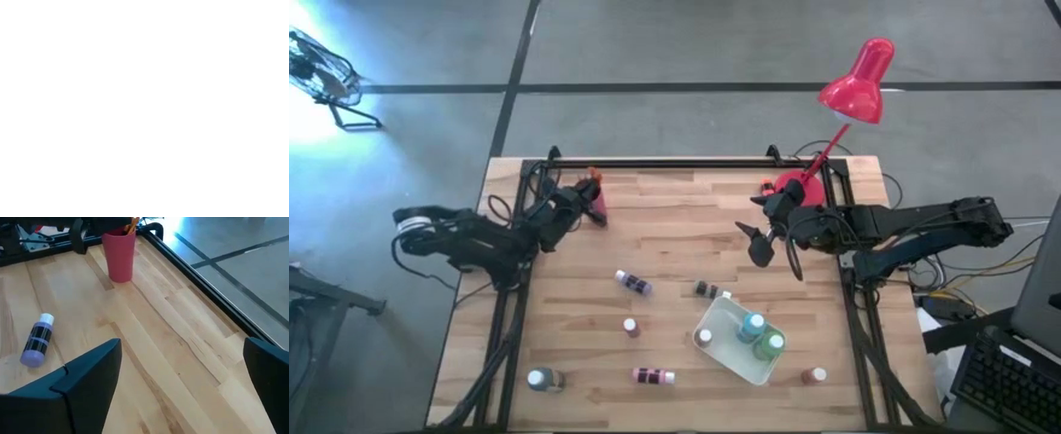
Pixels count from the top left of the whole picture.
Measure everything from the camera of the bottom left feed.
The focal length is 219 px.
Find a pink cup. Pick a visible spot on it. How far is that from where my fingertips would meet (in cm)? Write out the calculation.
Where the fingertips would meet: pixel (188, 348), depth ≈ 10.9 cm
Pink cup: pixel (120, 255), depth ≈ 47.7 cm
Forward = object depth - fingertip depth = 47.7 - 10.9 = 36.8 cm
Right of the fingertips ≈ -11.5 cm
Down from the fingertips ≈ -14.2 cm
Total distance = √(forward² + right² + down²) = √(36.8² + (-11.5)² + (-14.2)²) = 41.1 cm
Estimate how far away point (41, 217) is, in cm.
40.5
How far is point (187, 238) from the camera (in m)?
2.432
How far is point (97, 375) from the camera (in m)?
0.077
